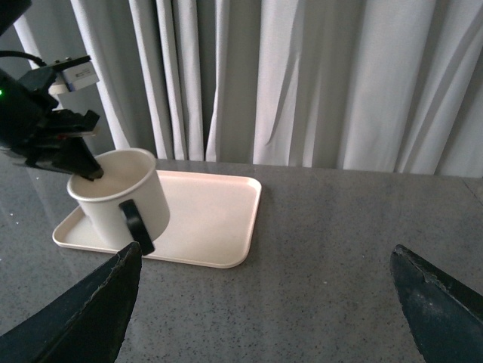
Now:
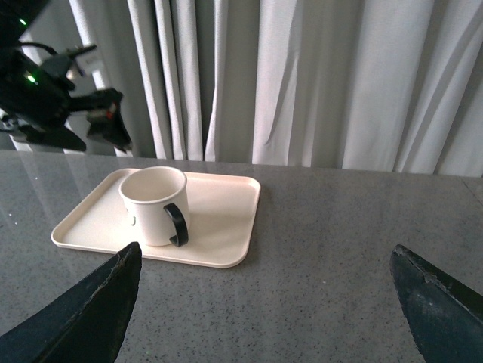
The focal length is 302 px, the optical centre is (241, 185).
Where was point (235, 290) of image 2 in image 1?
[236, 290]
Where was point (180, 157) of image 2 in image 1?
[181, 157]
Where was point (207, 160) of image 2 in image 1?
[208, 160]
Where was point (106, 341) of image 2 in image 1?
on the gripper
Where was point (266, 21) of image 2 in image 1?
[268, 22]
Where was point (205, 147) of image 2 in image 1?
[206, 147]
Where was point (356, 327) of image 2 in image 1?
[357, 327]
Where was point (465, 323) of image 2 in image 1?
on the gripper
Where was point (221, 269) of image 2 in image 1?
[222, 269]
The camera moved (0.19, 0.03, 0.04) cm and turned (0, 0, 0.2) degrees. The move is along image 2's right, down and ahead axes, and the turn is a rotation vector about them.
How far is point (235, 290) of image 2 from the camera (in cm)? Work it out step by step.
Same point in image 1: (236, 290)
Lens distortion: small
With the camera's turn undone = (236, 290) rotated by (0, 0, -0.2) degrees = (236, 290)
Parallax in x = 236 - 235 = 1 px, too small to triangulate
Depth ≈ 37.6 cm
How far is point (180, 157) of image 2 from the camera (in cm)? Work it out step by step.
Same point in image 1: (181, 157)
Lens distortion: small
With the camera's turn undone = (181, 157) rotated by (0, 0, -0.2) degrees = (181, 157)
Parallax in x = 181 - 180 = 1 px, too small to triangulate
Depth ≈ 68.3 cm
